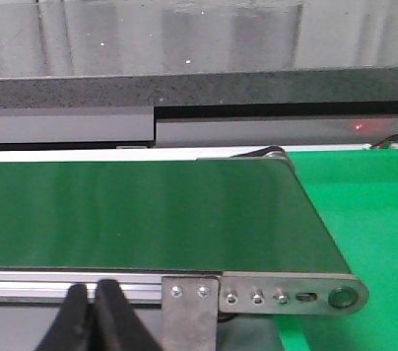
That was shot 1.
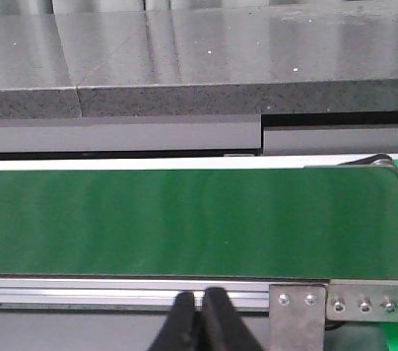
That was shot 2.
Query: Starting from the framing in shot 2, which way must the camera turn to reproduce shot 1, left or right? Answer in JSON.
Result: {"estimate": "right"}
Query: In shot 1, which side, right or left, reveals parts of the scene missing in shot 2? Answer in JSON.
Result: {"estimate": "right"}
